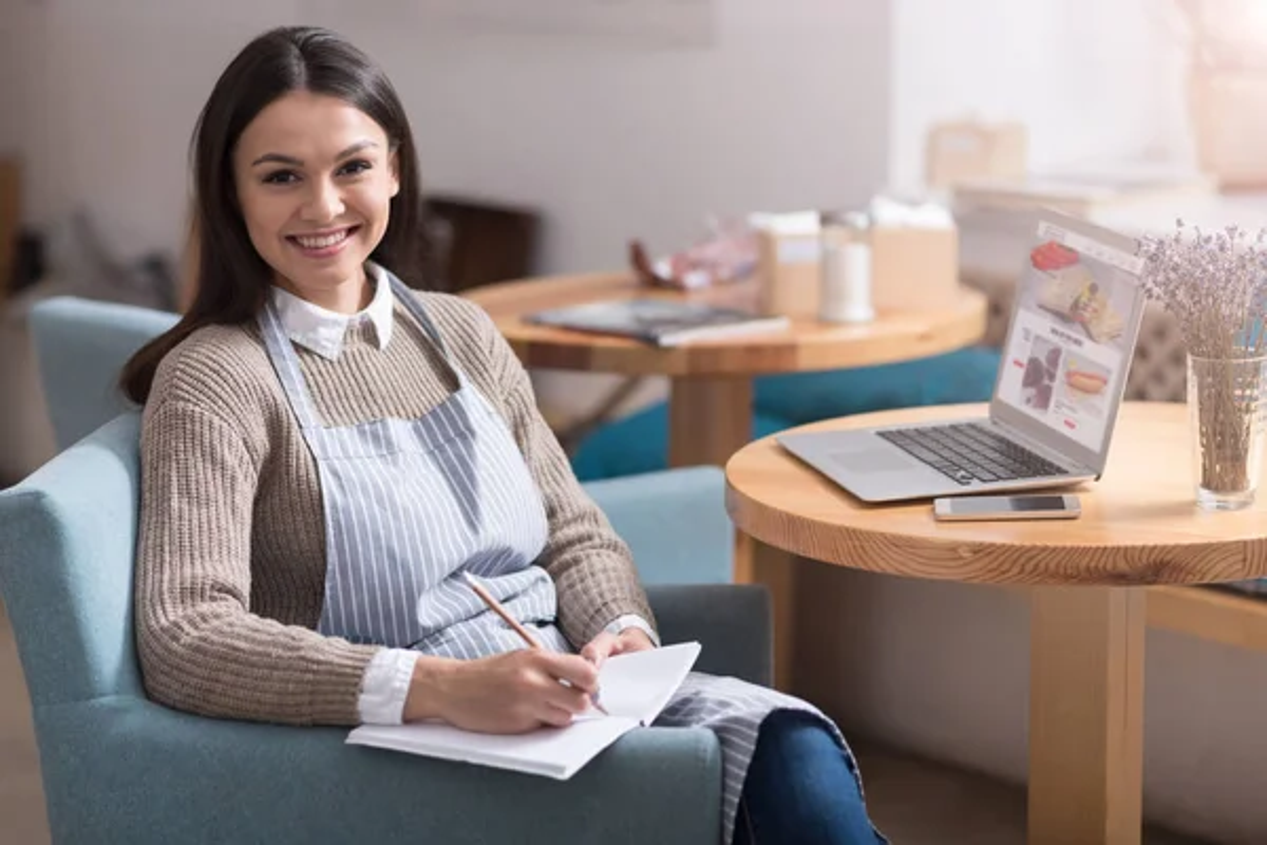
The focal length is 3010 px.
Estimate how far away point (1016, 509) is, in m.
2.954
